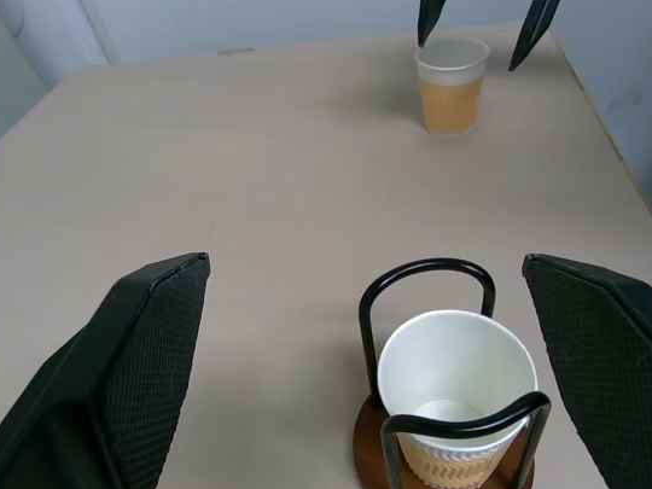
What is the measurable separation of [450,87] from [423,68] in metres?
0.033

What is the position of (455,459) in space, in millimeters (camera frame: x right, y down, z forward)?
(54, 90, 202)

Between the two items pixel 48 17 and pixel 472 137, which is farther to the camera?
pixel 48 17

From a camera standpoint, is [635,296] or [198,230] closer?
[635,296]

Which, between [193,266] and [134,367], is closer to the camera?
[134,367]

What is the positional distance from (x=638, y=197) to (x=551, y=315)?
386 mm

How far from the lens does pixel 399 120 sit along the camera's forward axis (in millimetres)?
521

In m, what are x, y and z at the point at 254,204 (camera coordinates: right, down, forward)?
(-0.070, -0.039, 0.465)

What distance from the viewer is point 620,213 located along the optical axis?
39.7cm

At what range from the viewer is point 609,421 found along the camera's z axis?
76 millimetres

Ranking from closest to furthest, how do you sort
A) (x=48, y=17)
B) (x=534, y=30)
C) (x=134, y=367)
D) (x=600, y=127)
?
1. (x=134, y=367)
2. (x=534, y=30)
3. (x=600, y=127)
4. (x=48, y=17)

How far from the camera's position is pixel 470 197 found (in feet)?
1.404

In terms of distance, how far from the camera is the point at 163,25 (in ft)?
2.836

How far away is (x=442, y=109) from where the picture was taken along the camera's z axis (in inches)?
18.96

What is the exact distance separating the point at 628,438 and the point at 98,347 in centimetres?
7.7

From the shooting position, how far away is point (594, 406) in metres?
0.080

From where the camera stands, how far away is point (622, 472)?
73 millimetres

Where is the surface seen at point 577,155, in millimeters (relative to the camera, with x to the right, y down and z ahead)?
(237, -84, 450)

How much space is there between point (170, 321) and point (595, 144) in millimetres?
484

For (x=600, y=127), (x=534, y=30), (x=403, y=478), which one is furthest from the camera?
(x=600, y=127)

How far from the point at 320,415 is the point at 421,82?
13.32 inches

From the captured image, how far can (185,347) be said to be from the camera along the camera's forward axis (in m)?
0.088

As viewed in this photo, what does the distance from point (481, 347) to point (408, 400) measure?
2.07 inches
